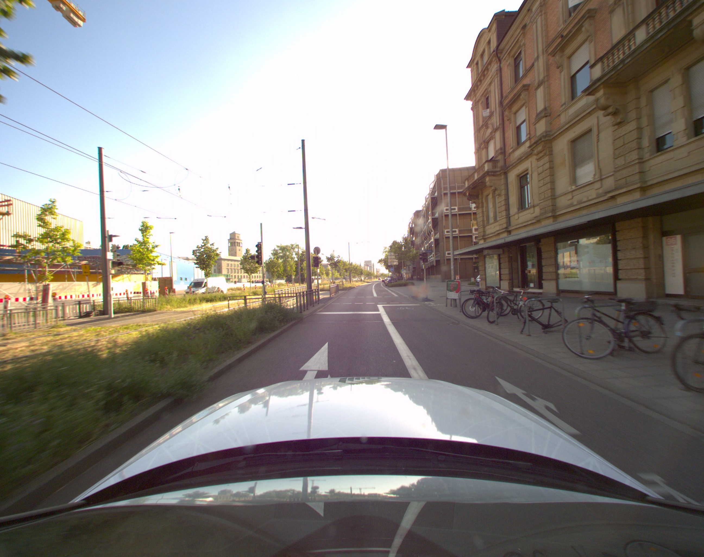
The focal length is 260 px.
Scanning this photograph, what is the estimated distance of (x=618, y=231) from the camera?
34.0ft

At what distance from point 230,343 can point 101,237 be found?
52.3ft

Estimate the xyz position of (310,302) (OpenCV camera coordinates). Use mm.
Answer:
(-2425, 1293, 13821)

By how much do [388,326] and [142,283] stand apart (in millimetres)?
30995

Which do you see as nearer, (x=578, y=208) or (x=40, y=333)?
(x=40, y=333)

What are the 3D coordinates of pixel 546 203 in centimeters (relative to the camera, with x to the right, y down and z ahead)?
(1016, -389, 1414)

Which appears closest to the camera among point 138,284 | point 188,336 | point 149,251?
point 188,336

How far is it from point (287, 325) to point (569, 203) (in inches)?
564

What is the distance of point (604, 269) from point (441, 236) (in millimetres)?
39918

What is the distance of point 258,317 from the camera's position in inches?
305

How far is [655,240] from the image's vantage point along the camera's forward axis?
9417mm

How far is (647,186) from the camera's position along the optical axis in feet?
31.1

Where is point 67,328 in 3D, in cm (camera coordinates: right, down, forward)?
(-1184, 206, 1078)

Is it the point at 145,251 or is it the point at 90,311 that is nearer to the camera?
the point at 90,311

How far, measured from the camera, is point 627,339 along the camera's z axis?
4.72 metres

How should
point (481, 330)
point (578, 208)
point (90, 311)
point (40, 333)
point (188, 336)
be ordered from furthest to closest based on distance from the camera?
1. point (90, 311)
2. point (578, 208)
3. point (40, 333)
4. point (481, 330)
5. point (188, 336)

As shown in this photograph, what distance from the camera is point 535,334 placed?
6.29 meters

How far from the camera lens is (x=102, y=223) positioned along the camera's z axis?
50.9ft

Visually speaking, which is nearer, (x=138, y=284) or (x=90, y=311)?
(x=90, y=311)

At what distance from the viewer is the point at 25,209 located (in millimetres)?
46770

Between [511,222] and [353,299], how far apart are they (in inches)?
467

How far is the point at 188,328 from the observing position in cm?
635

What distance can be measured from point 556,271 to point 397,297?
944 cm
